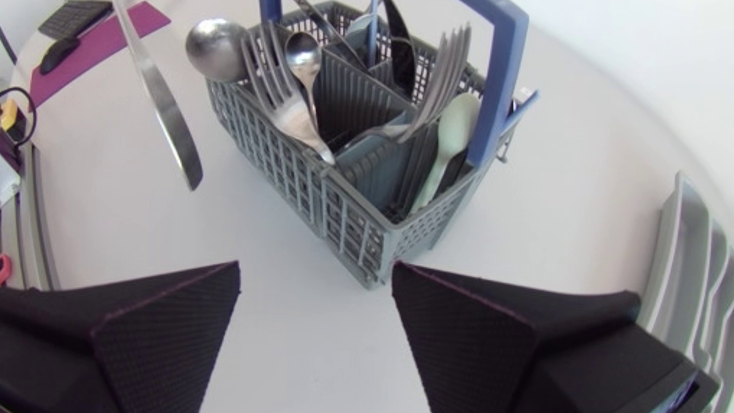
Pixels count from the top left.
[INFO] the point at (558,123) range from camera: 39.2 centimeters.
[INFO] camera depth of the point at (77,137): 32.0 centimeters.
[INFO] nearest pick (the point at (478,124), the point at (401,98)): The point at (478,124).
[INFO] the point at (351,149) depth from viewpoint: 19.4 centimeters.
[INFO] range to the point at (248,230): 27.8 centimeters.
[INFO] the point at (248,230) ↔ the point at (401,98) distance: 17.4 centimeters.
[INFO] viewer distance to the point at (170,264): 25.2 centimeters.
